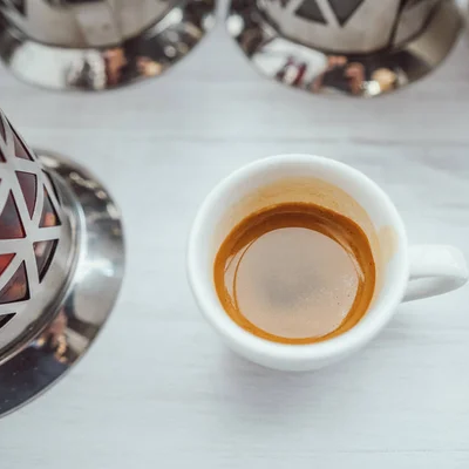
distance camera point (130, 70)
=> 38.2 cm.
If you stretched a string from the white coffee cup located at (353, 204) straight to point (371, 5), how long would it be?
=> ~8.7 cm
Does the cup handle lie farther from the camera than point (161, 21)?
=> No
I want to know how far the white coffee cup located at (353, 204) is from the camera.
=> Looks like 31.3 cm.
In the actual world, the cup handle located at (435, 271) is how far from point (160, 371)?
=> About 9.9 cm, straight-line.
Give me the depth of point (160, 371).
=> Somewhere near 33.2 cm.
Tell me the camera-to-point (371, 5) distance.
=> I'd estimate 35.9 cm.
